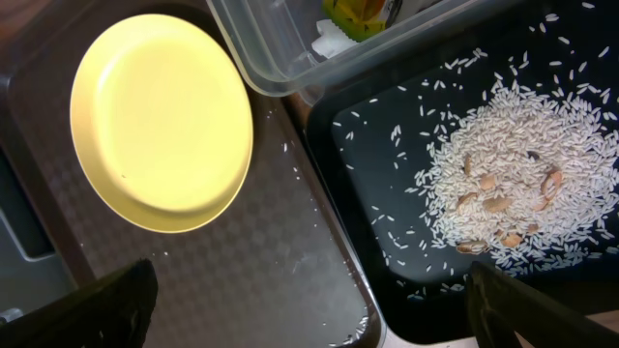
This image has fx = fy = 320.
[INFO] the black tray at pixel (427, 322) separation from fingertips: 19.8 centimeters
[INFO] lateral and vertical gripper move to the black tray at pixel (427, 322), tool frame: right by 9.5 centimeters and down by 13.9 centimeters
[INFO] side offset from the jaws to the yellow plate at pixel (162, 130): left by 13.4 centimeters
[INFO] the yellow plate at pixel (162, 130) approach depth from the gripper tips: 20.4 centimeters
